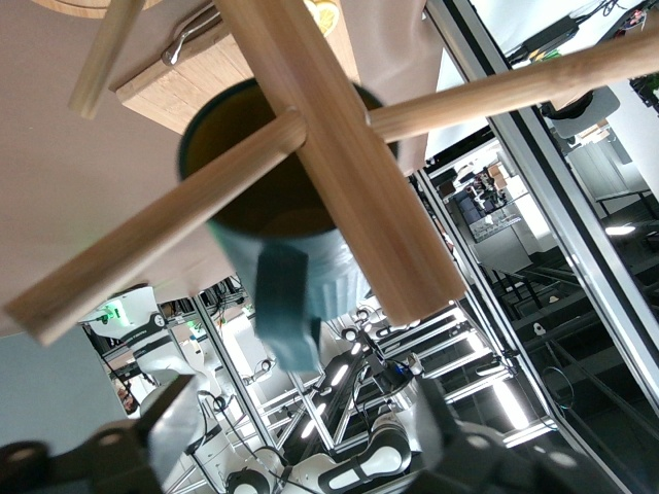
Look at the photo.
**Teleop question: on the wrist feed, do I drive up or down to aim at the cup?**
up

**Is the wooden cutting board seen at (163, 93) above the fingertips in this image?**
yes

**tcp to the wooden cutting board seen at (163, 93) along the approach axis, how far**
about 10.2 inches

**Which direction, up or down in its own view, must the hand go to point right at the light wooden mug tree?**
up

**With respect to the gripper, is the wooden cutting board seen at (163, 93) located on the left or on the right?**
left

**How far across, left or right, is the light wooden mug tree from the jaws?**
0.3 inches right

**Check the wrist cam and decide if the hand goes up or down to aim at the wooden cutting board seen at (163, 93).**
up

